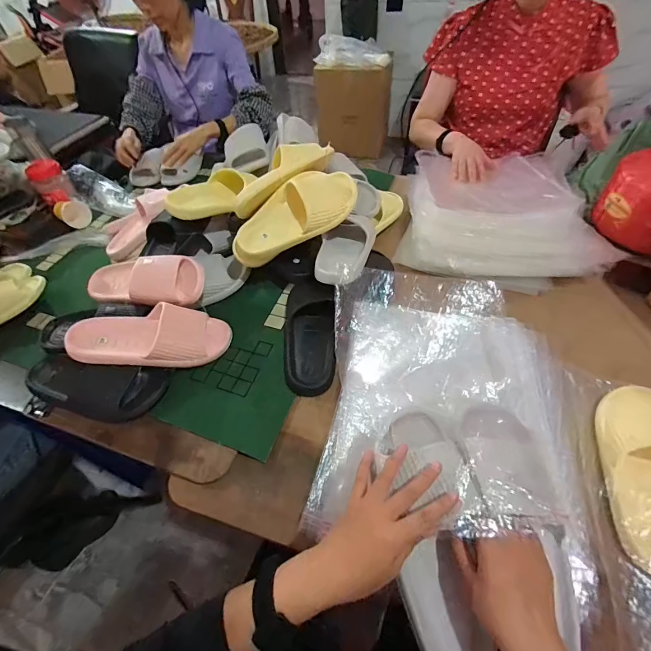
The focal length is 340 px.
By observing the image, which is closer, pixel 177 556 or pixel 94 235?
pixel 94 235

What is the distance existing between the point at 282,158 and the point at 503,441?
62.6cm

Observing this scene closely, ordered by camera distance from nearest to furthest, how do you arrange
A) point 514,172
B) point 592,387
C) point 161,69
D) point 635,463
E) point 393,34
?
point 635,463, point 592,387, point 514,172, point 161,69, point 393,34

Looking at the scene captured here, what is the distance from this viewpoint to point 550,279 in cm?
67.5

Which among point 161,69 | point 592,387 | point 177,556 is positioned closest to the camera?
point 592,387

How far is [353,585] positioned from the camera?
0.317 metres

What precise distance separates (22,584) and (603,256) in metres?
1.628

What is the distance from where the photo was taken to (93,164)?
102.3 cm

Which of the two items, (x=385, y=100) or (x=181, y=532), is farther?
(x=385, y=100)

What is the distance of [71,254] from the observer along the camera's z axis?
871 millimetres

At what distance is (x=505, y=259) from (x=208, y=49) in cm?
111.3

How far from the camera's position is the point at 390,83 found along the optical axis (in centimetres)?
198.1

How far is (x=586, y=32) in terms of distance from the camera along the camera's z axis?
0.843 metres

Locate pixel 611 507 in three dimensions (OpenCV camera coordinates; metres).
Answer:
(0.363, 0.232, 0.437)

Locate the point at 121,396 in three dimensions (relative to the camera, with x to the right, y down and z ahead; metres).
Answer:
(-0.342, 0.119, 0.568)

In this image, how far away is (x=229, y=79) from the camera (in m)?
1.114

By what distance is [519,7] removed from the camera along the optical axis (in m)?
0.858

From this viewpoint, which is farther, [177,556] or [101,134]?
[101,134]

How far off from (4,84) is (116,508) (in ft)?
6.121

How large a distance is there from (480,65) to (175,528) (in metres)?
1.564

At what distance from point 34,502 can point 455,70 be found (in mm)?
1517

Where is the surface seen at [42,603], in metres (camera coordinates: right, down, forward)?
(-0.765, 0.750, 0.909)

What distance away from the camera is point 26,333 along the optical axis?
2.342ft
